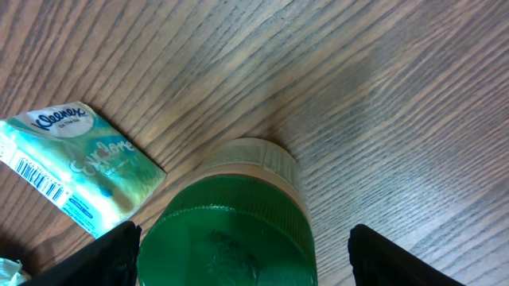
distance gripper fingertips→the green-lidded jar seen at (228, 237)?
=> I estimate 0.015 m.
